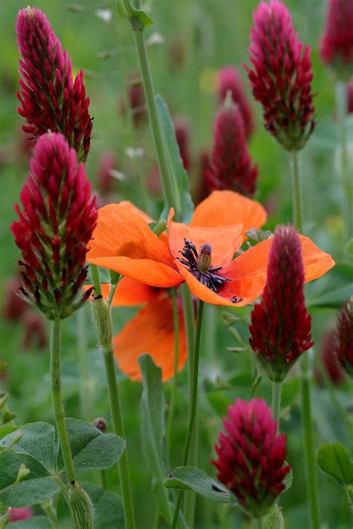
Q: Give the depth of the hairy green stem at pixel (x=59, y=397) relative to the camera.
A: ~270 mm
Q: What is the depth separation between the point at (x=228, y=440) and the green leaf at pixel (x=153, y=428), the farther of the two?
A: ~64 mm
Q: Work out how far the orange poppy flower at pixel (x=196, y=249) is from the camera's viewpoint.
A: ~325 mm
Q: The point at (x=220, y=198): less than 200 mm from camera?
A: no
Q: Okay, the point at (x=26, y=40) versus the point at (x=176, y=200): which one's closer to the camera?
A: the point at (x=26, y=40)
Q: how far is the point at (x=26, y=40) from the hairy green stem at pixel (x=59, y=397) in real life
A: ~84 mm
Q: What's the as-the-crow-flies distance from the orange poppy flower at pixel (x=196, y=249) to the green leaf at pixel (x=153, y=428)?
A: ~49 mm
